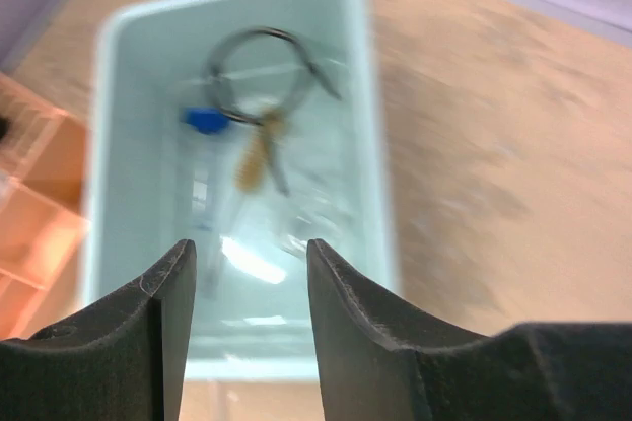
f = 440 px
> Should the end effector go left or right so it's aligned with the teal bin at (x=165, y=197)?
left
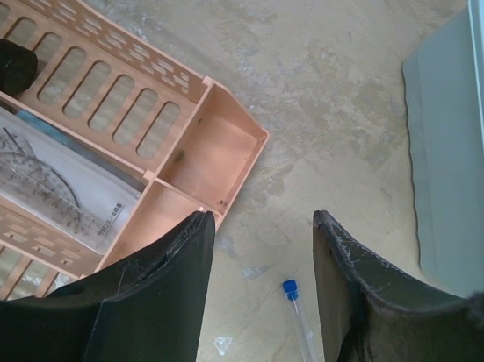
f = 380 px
> Should the end effector go left or right so it's aligned with the blue cap?
right
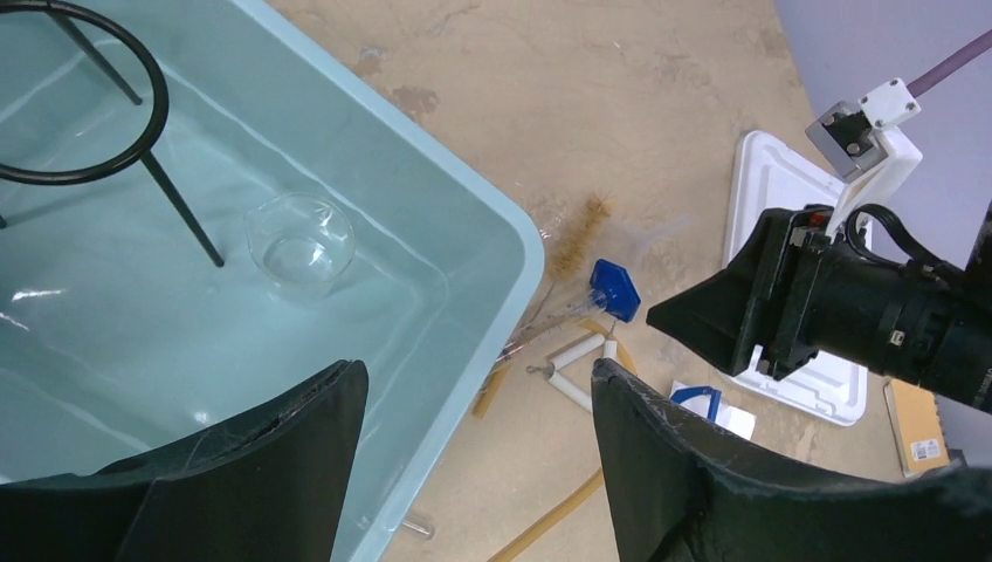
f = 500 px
> Should the end effector go left or right so it's aligned with the teal bin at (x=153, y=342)?
left
